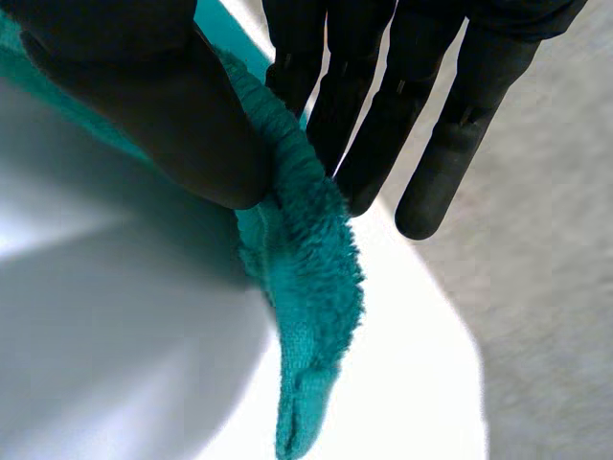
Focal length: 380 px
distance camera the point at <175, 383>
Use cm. It's about 19.1 centimetres away.
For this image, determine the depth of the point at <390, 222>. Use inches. 23.6 inches from the camera.
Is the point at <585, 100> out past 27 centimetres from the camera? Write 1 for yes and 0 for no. 1
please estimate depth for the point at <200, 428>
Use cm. Roughly 18.8 centimetres.
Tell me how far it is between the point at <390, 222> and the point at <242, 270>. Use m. Straight line: 0.375 metres.
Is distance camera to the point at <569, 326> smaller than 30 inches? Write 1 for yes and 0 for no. 1
